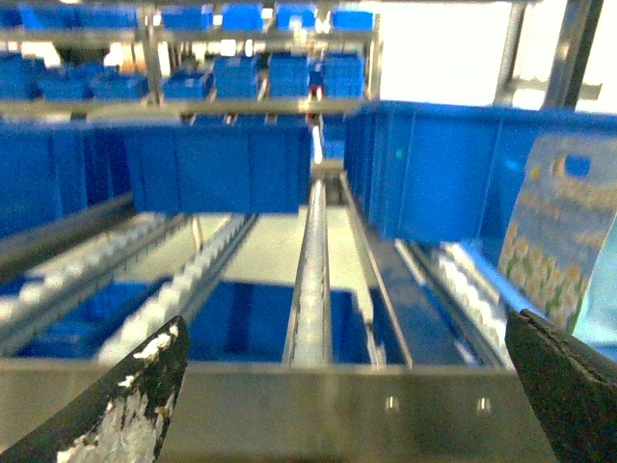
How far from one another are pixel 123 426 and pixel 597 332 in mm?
334

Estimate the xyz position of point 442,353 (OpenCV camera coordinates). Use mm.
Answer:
(93, 83, 285)

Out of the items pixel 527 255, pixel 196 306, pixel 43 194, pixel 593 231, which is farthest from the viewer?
pixel 43 194

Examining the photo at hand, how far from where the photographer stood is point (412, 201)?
1.543 feet

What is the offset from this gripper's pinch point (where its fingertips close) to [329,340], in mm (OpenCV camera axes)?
(2, 62, 231)

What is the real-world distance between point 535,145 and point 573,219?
0.090 metres

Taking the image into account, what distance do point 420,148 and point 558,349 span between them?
39.5 centimetres

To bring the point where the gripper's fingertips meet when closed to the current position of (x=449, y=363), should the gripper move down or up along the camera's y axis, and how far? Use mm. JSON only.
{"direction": "down", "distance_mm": 65}

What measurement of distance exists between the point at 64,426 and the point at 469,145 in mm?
461

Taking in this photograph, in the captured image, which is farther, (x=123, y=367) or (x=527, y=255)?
(x=527, y=255)

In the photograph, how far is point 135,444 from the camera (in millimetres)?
76

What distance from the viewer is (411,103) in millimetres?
429

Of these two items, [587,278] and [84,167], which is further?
[84,167]

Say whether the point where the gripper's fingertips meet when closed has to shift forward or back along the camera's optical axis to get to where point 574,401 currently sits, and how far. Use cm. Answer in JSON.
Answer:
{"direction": "back", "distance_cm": 2.2}

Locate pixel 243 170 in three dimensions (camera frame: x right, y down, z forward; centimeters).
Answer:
(-13.1, -12.7, 70.0)

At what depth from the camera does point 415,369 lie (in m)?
0.238

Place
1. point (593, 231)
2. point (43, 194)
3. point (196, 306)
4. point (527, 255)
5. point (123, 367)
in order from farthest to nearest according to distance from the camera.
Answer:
1. point (43, 194)
2. point (196, 306)
3. point (527, 255)
4. point (593, 231)
5. point (123, 367)

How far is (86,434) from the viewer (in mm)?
63

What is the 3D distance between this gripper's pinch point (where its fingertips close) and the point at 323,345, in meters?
0.225

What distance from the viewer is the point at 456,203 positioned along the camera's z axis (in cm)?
46.9

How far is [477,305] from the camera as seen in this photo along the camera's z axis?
374 mm

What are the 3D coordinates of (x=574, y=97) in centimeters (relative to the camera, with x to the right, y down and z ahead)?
(56.1, -31.2, 83.9)

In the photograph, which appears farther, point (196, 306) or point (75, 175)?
point (75, 175)

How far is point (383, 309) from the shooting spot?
348 mm

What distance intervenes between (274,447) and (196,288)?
0.794 ft

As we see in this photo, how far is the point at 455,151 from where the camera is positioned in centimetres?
44.9

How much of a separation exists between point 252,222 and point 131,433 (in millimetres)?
686
